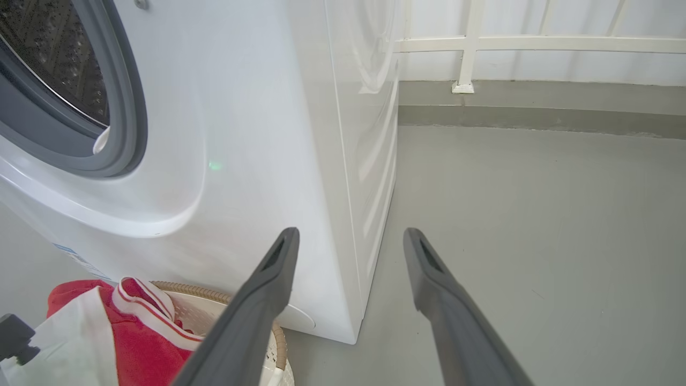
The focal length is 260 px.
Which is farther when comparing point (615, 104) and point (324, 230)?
point (615, 104)

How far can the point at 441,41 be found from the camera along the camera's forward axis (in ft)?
3.05

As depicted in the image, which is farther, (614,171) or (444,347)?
(614,171)

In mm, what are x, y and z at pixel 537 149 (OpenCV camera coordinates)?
(616, -201, 808)

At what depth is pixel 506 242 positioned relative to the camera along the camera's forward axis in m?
0.57

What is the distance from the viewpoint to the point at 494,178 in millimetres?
727

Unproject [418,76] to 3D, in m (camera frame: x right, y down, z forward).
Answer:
(0.324, -0.578, 1.098)

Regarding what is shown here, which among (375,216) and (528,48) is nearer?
(375,216)

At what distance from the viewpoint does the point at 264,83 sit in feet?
0.48

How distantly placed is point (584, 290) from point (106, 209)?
0.80 meters

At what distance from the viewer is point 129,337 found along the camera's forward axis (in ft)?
1.07

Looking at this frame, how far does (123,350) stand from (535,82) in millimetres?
1422

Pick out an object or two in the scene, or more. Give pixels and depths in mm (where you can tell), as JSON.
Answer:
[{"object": "white railing", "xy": [472, 49], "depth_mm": 902}, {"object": "grey ring", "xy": [126, 107]}]

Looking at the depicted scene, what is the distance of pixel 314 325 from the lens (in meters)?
0.39

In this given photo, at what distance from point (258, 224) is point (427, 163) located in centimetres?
68.5

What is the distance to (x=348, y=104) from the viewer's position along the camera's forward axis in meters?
0.22

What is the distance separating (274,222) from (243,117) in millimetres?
99

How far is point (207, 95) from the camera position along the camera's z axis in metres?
0.16
